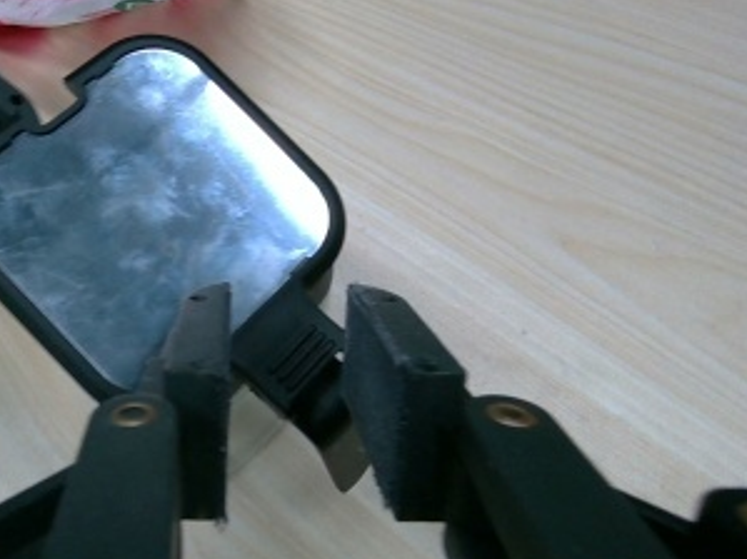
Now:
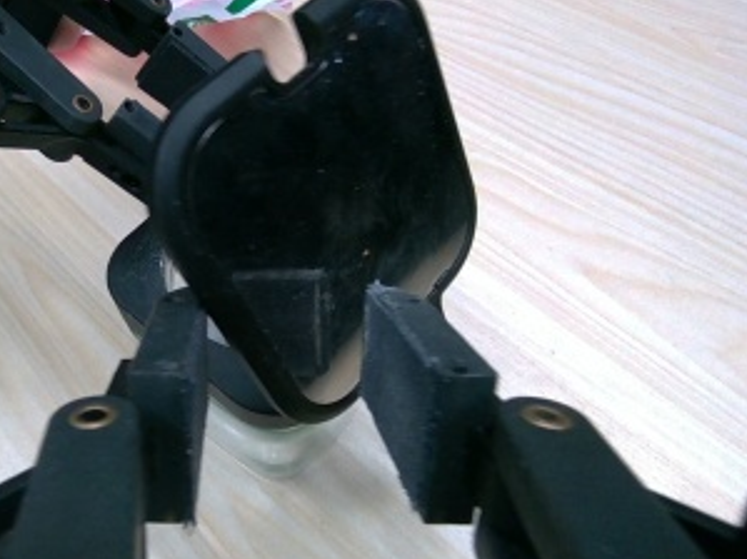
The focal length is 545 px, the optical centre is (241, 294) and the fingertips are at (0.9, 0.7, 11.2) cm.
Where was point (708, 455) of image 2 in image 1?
[693, 438]
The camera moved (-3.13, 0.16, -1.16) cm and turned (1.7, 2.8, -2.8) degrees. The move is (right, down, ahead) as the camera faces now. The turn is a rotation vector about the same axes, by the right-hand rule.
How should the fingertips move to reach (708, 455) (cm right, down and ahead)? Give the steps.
Match in image 1: (693, 438)
Lens distortion: small
Without the rotation = (693, 438) rotated by (-1.7, -2.8, 2.8) degrees = (646, 470)
Shift in x = 646 - 708 = -62 px
Pixels from centre = 646 - 241 = 405 px
Depth = (focal length * move right - pixels from centre * move ahead) / shift = (545 * (-3.13) - 405 * (-1.16)) / (-62) = (-1705.85 - (-469.8)) / (-62) = -1236.05 / (-62) = 19.9 cm
Right of the camera: about 17.2 cm
Down from the camera: about 6.0 cm
From the fingertips = (right, down, depth) - fingertips = (17.2, 6.0, 19.9) - (0.9, 0.7, 11.2) = (16.3, 5.3, 8.7) cm
Between the fingers? no
